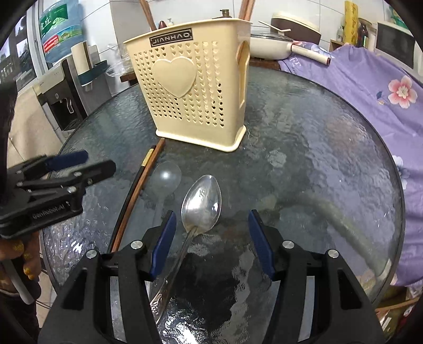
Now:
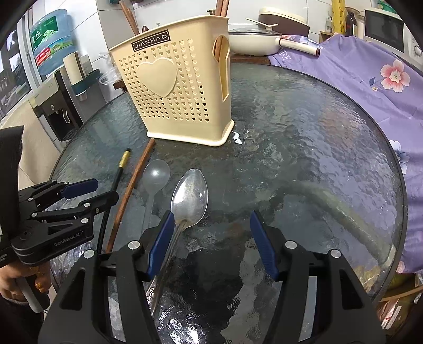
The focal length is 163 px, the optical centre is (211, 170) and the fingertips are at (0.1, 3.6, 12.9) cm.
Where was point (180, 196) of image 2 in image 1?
[192, 202]
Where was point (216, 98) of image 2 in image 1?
[234, 104]
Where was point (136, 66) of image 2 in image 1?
[152, 62]
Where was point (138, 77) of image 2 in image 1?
[153, 74]
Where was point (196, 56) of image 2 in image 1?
[219, 59]
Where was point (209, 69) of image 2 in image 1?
[230, 74]
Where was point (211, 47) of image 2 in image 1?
[234, 52]
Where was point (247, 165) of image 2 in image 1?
[258, 174]
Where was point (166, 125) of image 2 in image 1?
[177, 125]
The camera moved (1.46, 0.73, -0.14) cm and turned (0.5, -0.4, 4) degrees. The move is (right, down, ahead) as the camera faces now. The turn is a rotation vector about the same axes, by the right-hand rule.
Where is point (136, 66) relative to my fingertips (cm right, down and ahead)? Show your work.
Same point in image 1: (152, 62)
Lens distortion: too large to triangulate
Depth: about 14.7 cm
Right of the camera: about -8.8 cm
Down from the camera: about -12.2 cm
From the fingertips = (right, down, depth) - fingertips = (-8.8, -12.2, 14.7) - (0.1, 3.6, 12.9) = (-8.9, -15.8, 1.8) cm
Between the fingers? no
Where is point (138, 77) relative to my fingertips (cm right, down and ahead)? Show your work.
Same point in image 1: (153, 74)
Lens distortion: too large to triangulate
Depth: about 16.0 cm
Right of the camera: about -8.9 cm
Down from the camera: about -11.3 cm
From the fingertips = (right, down, depth) - fingertips = (-8.9, -11.3, 16.0) - (0.1, 3.6, 12.9) = (-9.0, -14.9, 3.1) cm
Between the fingers? no
